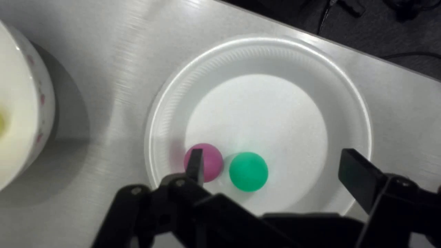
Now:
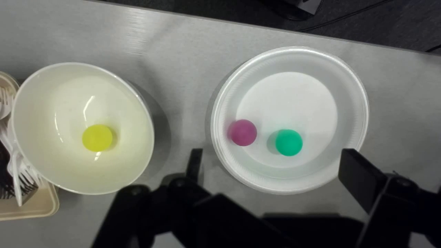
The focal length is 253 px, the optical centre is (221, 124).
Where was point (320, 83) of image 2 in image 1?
[309, 99]
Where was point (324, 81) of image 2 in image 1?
[314, 96]
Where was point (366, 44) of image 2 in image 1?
[373, 58]
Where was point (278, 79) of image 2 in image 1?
[252, 83]
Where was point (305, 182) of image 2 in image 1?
hidden
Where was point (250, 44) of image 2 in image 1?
[221, 29]
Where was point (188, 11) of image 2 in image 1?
hidden
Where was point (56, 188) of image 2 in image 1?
out of view
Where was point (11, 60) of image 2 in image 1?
out of view
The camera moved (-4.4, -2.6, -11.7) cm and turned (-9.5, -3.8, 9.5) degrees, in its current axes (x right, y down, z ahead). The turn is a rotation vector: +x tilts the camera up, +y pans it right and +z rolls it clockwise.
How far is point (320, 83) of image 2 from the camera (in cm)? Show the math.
In image 1: (309, 99)
Lens distortion: small
With the camera's turn undone = (309, 99) rotated by (9.5, 3.8, -9.5) degrees = (323, 38)
Shift in y = 38 - 83 = -45 px
Pixels from centre = 38 - 124 = -86 px
Depth = (focal length * move down - pixels from centre * move ahead) / shift = (253 * (-2.6) - (-86) * (-11.7)) / (-45) = (-657.8 - 1006.2) / (-45) = -1664 / (-45) = 37.0 cm
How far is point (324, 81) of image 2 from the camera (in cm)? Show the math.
In image 1: (314, 96)
Lens distortion: small
With the camera's turn undone = (314, 96) rotated by (9.5, 3.8, -9.5) degrees = (328, 33)
Shift in y = 33 - 81 = -48 px
Pixels from centre = 33 - 124 = -91 px
Depth = (focal length * move down - pixels from centre * move ahead) / shift = (253 * (-2.6) - (-91) * (-11.7)) / (-48) = (-657.8 - 1064.7) / (-48) = -1722.5 / (-48) = 35.9 cm
